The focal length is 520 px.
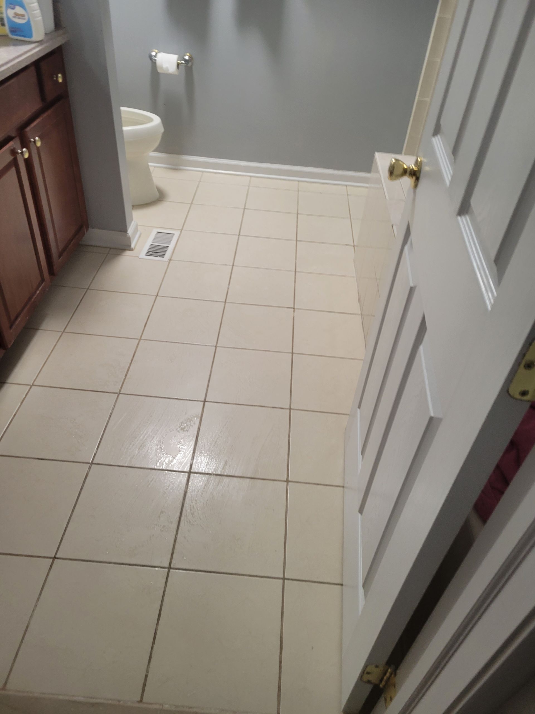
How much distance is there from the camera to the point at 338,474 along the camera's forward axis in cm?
159

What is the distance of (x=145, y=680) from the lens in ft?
3.72

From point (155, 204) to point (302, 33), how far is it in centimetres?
123

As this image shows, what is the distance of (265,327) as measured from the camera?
7.02 ft

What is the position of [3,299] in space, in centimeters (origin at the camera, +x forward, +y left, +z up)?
(166, 85, 18)

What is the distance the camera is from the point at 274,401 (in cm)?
182

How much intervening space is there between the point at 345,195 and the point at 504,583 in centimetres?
297

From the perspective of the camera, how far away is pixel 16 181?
1.70m

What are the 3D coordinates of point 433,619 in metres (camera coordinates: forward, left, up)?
(0.75, -0.24, -0.38)

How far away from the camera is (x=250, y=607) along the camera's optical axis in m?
1.27

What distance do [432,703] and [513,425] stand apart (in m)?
0.47

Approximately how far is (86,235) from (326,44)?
5.58ft

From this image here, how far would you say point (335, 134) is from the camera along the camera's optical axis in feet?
10.4

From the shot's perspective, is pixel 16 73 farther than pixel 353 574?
Yes

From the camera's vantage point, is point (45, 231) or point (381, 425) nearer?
point (381, 425)

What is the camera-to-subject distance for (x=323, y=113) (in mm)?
3111

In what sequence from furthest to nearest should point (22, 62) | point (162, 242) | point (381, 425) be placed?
1. point (162, 242)
2. point (22, 62)
3. point (381, 425)

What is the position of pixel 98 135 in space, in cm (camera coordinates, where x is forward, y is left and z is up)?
(220, 72, 94)

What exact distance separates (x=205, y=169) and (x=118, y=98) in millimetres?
1169

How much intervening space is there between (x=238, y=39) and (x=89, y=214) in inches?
53.7

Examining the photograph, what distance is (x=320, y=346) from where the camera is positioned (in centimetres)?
208

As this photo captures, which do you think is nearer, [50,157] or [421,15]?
[50,157]

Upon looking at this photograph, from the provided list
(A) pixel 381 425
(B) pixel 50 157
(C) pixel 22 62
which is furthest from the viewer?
(B) pixel 50 157
